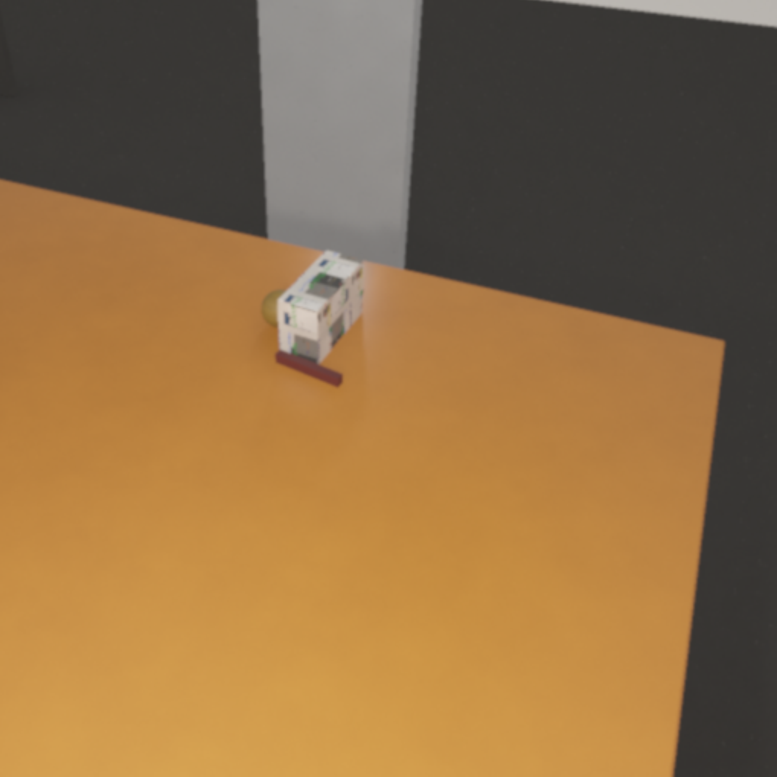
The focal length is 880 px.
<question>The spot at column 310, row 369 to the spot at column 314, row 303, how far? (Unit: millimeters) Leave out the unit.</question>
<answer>64</answer>
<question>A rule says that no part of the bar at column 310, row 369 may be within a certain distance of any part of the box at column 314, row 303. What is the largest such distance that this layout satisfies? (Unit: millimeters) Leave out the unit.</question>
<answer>5</answer>
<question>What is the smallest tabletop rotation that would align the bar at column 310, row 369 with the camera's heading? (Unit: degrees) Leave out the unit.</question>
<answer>63</answer>
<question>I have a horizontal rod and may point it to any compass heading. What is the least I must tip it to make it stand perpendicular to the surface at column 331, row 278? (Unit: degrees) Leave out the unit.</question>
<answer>90</answer>
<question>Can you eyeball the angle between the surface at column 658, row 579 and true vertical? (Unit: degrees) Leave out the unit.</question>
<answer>90</answer>
